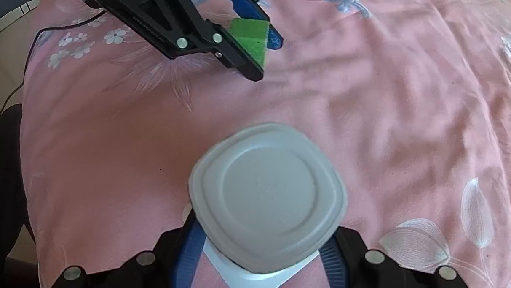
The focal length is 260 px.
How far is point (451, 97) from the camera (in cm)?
21.3
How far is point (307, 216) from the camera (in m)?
0.073
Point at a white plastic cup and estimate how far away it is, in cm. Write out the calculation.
Pixel: (268, 194)
Edge pixels: (203, 230), (333, 165)
Span in the image = √((333 − 203)² + (230 − 165)²) = 145 px
Actual span ≈ 4.5 cm
Depth = focal length × actual span ÷ span in the image = 260 × 4.5 ÷ 145 = 8.1 cm
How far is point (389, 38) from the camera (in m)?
0.242
